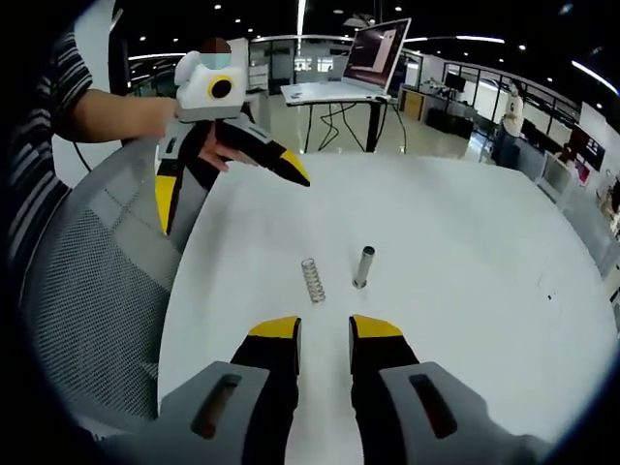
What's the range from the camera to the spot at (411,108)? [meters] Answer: 3.950 m.
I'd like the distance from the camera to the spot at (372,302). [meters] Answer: 0.206 m.
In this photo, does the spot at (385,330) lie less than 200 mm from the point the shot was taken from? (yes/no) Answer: Yes.
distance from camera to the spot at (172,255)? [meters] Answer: 0.254 m.
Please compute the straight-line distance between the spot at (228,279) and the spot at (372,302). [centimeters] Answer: 16.8 cm.
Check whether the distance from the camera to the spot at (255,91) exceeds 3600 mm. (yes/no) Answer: No.
